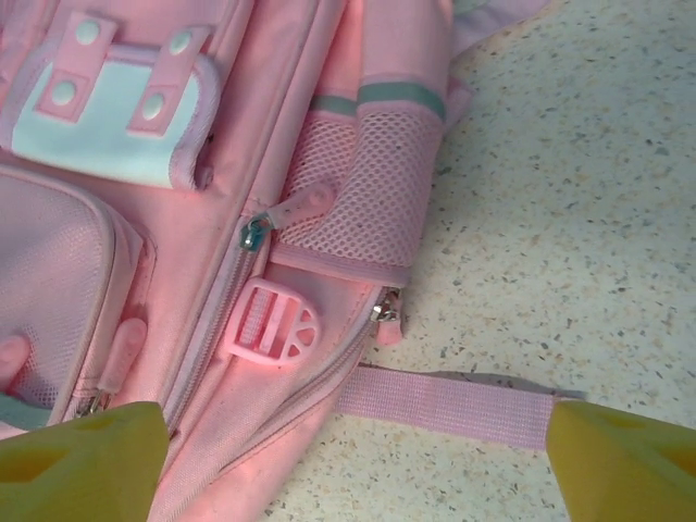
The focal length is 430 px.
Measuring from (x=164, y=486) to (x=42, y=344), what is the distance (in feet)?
0.260

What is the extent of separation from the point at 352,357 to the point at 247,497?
83 mm

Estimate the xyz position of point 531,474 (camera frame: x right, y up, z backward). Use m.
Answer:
(0.084, -0.097, -0.195)

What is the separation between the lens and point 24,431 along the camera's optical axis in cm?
16.3

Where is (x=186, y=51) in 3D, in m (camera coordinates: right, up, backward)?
(-0.073, 0.095, -0.188)

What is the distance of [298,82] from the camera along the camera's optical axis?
19.5 centimetres

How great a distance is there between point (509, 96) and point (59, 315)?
0.241 m

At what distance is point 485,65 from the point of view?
0.233 meters

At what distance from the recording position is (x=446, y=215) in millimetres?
226

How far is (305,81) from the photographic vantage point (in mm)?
197

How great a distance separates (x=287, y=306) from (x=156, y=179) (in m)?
0.078

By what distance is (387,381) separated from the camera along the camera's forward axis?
0.220 metres

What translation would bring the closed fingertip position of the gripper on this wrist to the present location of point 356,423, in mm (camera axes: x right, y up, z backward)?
(2, -48, -129)

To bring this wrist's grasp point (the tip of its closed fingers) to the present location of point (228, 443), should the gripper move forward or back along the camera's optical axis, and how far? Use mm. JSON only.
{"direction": "forward", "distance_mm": 81}

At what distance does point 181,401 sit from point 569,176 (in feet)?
0.683

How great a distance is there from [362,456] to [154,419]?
153mm

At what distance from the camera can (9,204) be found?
0.203m

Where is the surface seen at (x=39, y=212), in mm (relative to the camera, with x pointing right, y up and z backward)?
(-141, 24, -192)

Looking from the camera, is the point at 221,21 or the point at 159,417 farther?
the point at 221,21

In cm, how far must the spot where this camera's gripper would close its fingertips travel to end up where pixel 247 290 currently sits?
10.5

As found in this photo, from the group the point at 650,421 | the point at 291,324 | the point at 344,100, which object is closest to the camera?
the point at 650,421

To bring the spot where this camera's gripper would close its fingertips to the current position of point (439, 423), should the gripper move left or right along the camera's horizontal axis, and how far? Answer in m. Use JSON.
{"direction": "right", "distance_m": 0.043}

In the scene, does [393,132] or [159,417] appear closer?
[159,417]

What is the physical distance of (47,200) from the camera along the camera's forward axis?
0.627ft

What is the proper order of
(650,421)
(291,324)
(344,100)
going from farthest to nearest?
(344,100)
(291,324)
(650,421)

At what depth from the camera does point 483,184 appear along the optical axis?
0.223 metres

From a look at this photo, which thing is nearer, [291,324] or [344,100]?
[291,324]
